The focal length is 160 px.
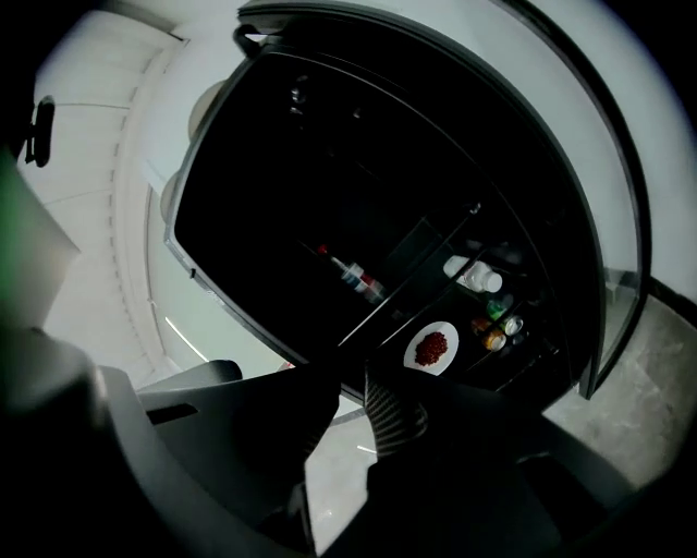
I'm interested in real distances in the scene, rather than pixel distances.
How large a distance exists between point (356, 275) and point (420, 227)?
0.219 metres

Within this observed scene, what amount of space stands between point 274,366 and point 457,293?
1266 mm

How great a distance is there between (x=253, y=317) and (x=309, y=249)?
0.307m

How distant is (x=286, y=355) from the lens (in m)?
0.231

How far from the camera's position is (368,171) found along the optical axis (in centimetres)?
38.8

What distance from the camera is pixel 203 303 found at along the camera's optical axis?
3.145 ft

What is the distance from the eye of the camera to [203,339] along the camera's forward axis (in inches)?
45.39

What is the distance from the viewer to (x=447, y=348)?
0.308 m

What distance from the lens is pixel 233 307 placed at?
0.711ft

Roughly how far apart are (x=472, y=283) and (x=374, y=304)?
263mm

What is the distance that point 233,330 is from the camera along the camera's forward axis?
1006mm

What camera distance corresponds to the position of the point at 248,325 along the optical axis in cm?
22.3

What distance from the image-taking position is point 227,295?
214mm

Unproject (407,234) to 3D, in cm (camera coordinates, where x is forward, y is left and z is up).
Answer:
(42.9, -15.8, 12.4)

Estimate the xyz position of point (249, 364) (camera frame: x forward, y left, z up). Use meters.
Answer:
(1.143, 0.821, -0.692)

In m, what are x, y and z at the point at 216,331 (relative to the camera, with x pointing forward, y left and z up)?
(1.056, 1.054, -0.407)
